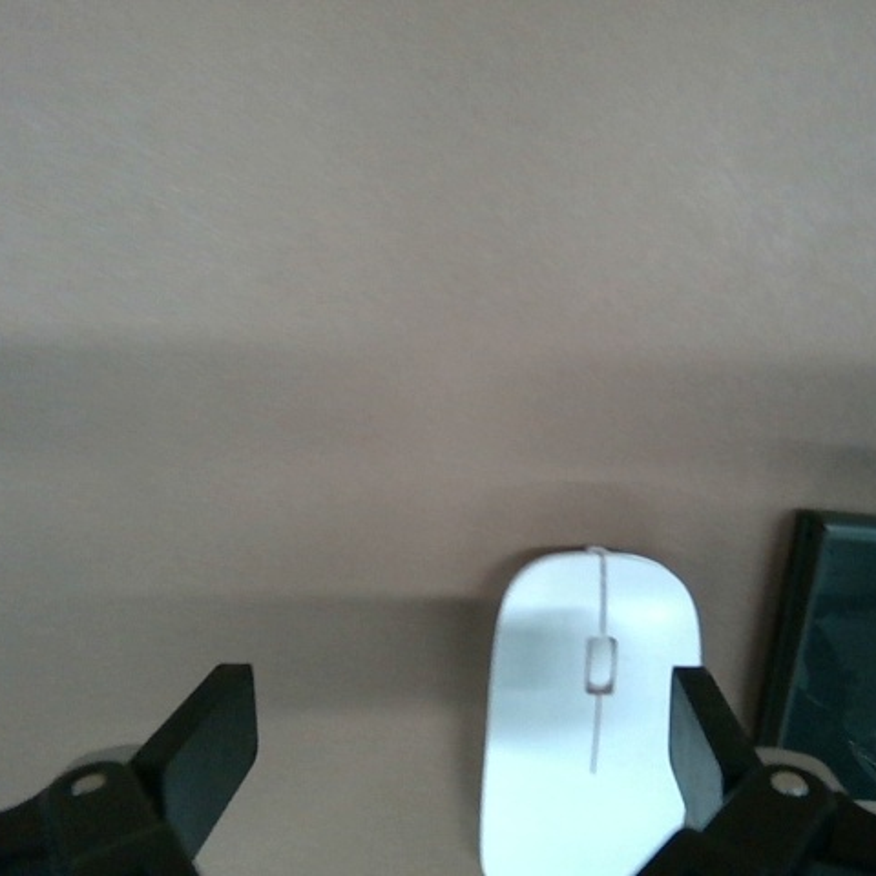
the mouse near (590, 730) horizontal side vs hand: Right
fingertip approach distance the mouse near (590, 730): 2cm
